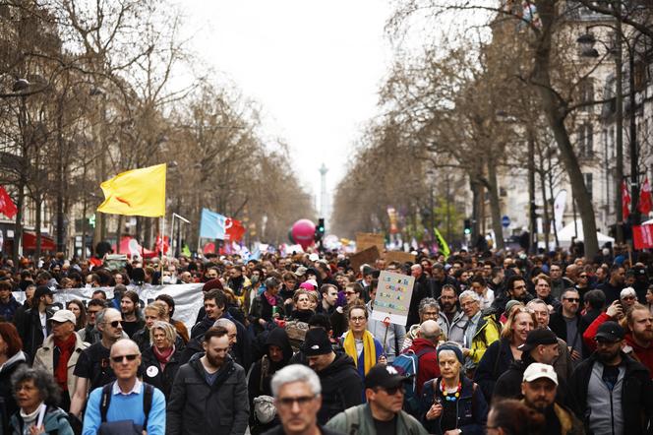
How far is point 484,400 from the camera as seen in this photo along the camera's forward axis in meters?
8.09

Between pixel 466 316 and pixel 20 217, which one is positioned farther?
pixel 20 217

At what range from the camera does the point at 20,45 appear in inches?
740

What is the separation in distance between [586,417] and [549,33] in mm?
19510

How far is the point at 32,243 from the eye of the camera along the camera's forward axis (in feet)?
168

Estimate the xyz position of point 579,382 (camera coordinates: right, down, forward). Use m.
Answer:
(1.78, 1.16, 8.22)

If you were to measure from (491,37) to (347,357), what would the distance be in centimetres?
3054

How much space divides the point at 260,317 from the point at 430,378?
4731 mm

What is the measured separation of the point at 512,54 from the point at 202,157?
82.8ft

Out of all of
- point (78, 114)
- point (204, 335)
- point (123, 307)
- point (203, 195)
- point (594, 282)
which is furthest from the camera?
point (203, 195)

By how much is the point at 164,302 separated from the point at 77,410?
2.67 meters

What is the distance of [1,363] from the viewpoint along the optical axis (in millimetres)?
8352

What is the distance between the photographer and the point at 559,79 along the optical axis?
3656 centimetres

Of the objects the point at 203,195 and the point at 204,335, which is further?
the point at 203,195

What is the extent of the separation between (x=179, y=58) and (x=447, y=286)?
2973cm

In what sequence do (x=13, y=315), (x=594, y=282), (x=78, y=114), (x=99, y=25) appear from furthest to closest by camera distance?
1. (x=78, y=114)
2. (x=99, y=25)
3. (x=594, y=282)
4. (x=13, y=315)

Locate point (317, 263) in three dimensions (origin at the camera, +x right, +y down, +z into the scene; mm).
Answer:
(-155, 758, 19391)

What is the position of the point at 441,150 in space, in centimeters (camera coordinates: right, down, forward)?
(521, -306, 5319)

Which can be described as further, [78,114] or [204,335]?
[78,114]

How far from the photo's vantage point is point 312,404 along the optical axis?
4996mm

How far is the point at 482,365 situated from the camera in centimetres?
902

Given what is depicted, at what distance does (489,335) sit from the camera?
1073 centimetres

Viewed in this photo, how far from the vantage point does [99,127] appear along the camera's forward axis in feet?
149
